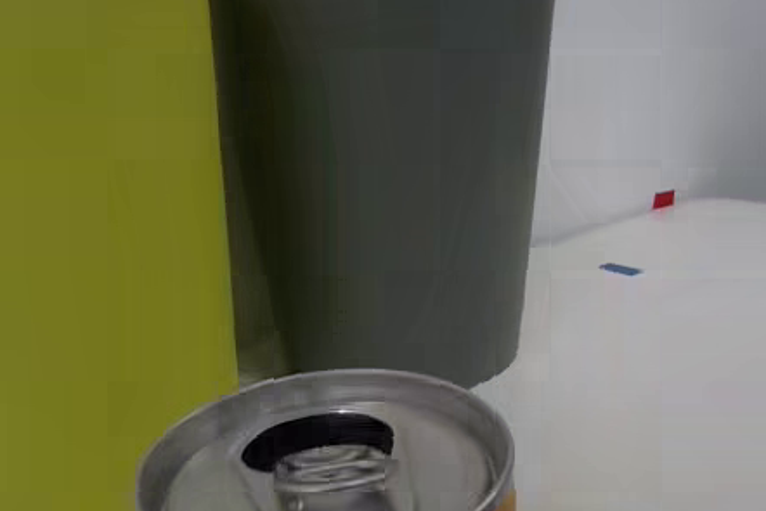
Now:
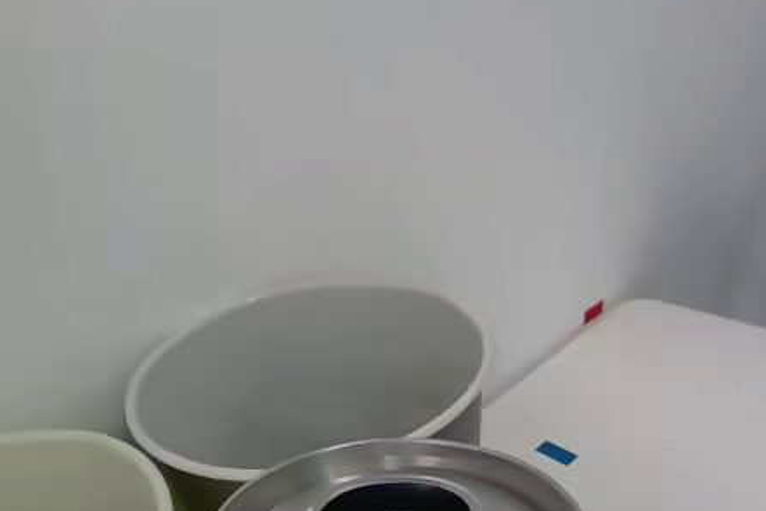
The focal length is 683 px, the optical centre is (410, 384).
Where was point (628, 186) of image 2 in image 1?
[709, 60]
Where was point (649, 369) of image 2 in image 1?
[723, 230]
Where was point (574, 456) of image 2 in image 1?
[639, 271]
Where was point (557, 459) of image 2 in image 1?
[619, 273]
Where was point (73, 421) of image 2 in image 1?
hidden
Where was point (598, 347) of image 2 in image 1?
[669, 219]
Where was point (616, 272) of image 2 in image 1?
[691, 157]
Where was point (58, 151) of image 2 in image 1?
out of view
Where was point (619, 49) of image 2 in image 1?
out of view
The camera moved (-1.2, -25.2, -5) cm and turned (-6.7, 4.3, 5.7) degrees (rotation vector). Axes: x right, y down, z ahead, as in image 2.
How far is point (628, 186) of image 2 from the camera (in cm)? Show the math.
Match in image 1: (709, 60)
Lens distortion: small
Without the rotation = (709, 60) rotated by (6.7, -4.3, -5.7) degrees = (629, -60)
Parallax in y = -60 - 186 = -246 px
Pixels from centre = -60 - 384 = -444 px
Depth = (focal length * move down - pixels from centre * move ahead) / parallax = (683 * (-25.2) - (-444) * (-5)) / (-246) = (-17211.6 - 2220) / (-246) = -19431.6 / (-246) = 79.0 cm
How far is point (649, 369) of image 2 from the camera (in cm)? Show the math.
Match in image 1: (723, 230)
Lens distortion: small
Without the rotation = (723, 230) rotated by (6.7, -4.3, -5.7) degrees = (652, 121)
Parallax in y = 121 - 369 = -248 px
Pixels from centre = 121 - 384 = -263 px
Depth = (focal length * move down - pixels from centre * move ahead) / parallax = (683 * (-25.2) - (-263) * (-5)) / (-248) = (-17211.6 - 1315) / (-248) = -18526.6 / (-248) = 74.7 cm
